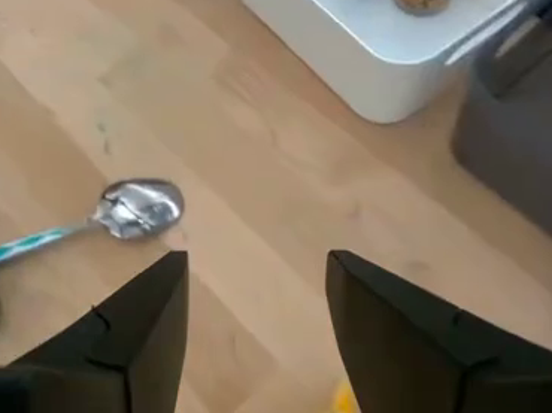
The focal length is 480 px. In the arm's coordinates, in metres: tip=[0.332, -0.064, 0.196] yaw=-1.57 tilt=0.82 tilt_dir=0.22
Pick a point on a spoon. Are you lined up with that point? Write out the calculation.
Spoon: pixel (139, 210)
Spot straight below the gripper: (305, 357)
Offset right in the image ≈ -0.102 m
Offset up in the image ≈ 0.095 m
Image right, in the arm's axes = (cos(yaw), sin(yaw)) = (cos(-1.57), sin(-1.57)) = (0.001, -1.000)
Image up, in the arm's axes = (-sin(yaw), cos(yaw)) = (1.000, 0.001)
Move = offset right · image right + offset up · image up = -0.102 · (0.001, -1.000) + 0.095 · (1.000, 0.001) = (0.095, 0.102) m
Goal = tip + move = (0.332, -0.064) + (0.095, 0.102) = (0.427, 0.038) m
Length of the move = √(0.095² + 0.102²) = 0.139 m
Lined up (within 0.02 m)? 0.139 ≥ 0.02, so no
